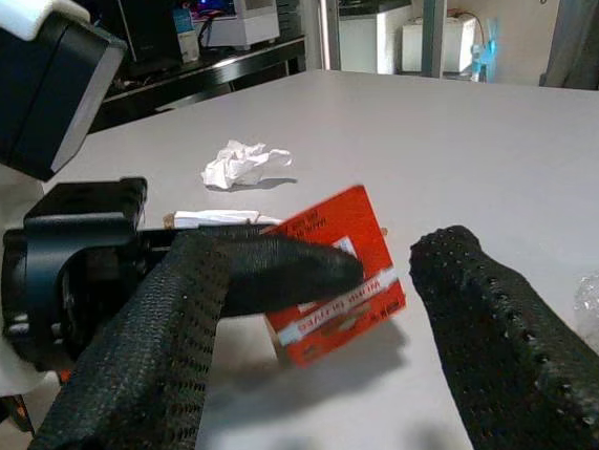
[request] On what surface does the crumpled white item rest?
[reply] On the pale tabletop
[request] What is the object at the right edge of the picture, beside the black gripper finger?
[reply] It appears to be a piece of crumpled clear plastic.
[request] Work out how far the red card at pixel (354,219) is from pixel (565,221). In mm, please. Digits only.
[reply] 214
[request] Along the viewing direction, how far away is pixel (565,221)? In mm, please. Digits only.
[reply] 307
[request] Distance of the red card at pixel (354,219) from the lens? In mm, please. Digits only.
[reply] 175
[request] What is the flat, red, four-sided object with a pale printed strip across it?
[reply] A red printed card or packet
